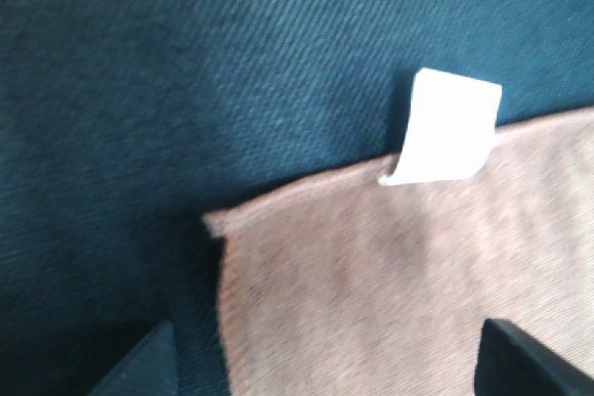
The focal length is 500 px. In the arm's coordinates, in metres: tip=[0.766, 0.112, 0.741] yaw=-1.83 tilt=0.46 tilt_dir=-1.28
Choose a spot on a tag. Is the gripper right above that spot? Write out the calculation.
Tag: at (454, 107)
Spot straight below the gripper: (318, 349)
Offset right in the picture: about 0.041 m
Offset up in the picture: about 0.060 m
Picture right, in the arm's axes = (cos(yaw), sin(yaw)) = (cos(-1.83), sin(-1.83)) = (-0.256, -0.967)
Picture up, in the arm's axes = (-sin(yaw), cos(yaw)) = (0.967, -0.256)
Move = offset right * picture right + offset up * picture up = 0.041 * (-0.256, -0.967) + 0.060 * (0.967, -0.256) = (0.048, -0.055) m
Target = tip + move = (0.766, 0.112) + (0.048, -0.055) = (0.814, 0.057) m
Length of the move = sqrt(0.048^2 + (-0.055)^2) = 0.073 m
Lined up (within 0.02 m)? 0.073 >= 0.02, so no
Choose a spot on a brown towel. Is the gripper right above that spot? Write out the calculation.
Brown towel: at (361, 287)
Spot straight below the gripper: (318, 349)
Offset right in the picture: about 0.013 m
Offset up in the picture: about 0.015 m
Picture right, in the arm's axes = (cos(yaw), sin(yaw)) = (cos(-1.83), sin(-1.83)) = (-0.256, -0.967)
Picture up, in the arm's axes = (-sin(yaw), cos(yaw)) = (0.967, -0.256)
Move = offset right * picture right + offset up * picture up = 0.013 * (-0.256, -0.967) + 0.015 * (0.967, -0.256) = (0.011, -0.016) m
Target = tip + move = (0.766, 0.112) + (0.011, -0.016) = (0.777, 0.096) m
Length of the move = sqrt(0.011^2 + (-0.016)^2) = 0.019 m
Lined up (within 0.02 m)? 0.019 < 0.02, so yes
